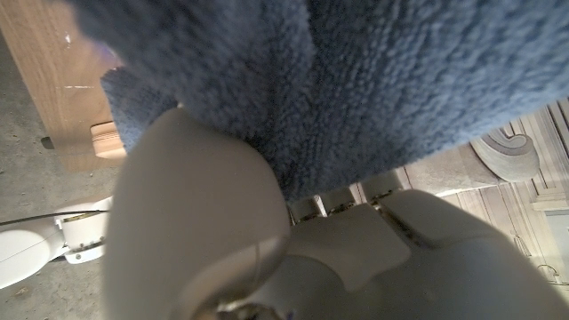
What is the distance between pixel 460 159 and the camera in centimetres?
53.3

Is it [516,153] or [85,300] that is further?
[85,300]

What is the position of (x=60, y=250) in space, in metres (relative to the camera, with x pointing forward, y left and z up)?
(0.287, 0.321, -0.112)

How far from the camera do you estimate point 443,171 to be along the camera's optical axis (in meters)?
0.562

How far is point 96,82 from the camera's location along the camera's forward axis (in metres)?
0.215

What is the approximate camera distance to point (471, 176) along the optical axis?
52.6 centimetres

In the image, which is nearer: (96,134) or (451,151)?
(96,134)

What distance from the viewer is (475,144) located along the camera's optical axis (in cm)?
50.9

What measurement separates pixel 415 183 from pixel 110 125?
74.3 centimetres

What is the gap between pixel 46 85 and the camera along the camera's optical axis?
200mm

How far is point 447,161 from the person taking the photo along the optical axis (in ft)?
1.811

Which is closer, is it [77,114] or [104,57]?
[104,57]

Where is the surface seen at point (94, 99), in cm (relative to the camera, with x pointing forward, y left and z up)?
(24.3, 22.9, 7.5)

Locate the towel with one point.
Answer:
(356, 80)

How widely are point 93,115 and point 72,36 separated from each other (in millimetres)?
162

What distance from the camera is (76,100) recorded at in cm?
23.6

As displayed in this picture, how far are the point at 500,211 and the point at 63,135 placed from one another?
0.929 m

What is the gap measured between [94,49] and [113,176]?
583 mm
